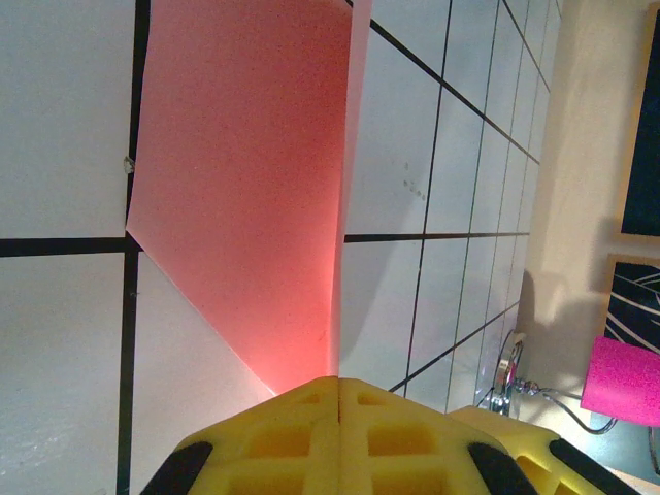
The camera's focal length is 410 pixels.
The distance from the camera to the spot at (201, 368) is 13.5 cm.
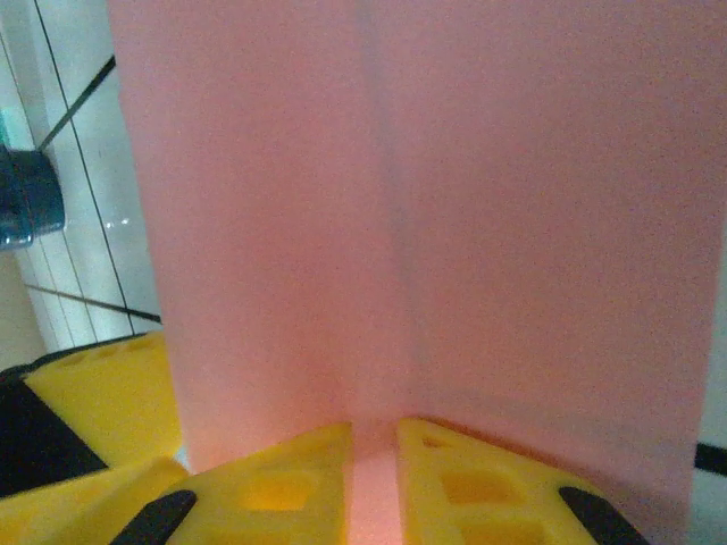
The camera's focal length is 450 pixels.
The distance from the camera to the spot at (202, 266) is 14.5 cm.
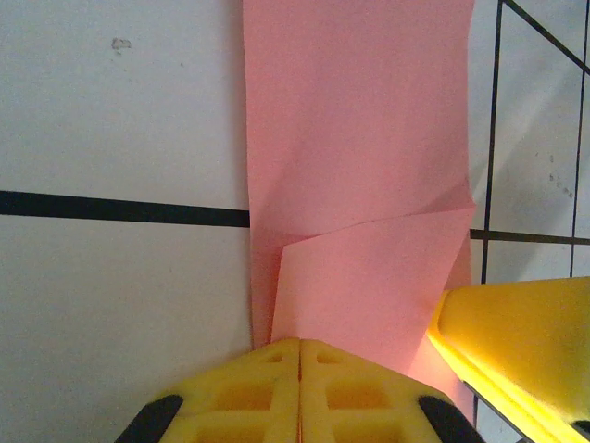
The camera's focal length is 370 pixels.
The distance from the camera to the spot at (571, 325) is 8.3 cm.
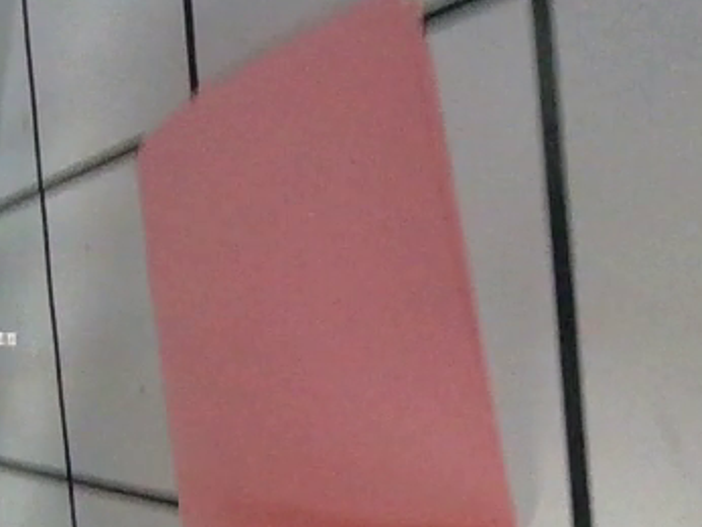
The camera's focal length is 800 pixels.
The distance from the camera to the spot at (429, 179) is 14.9 cm.
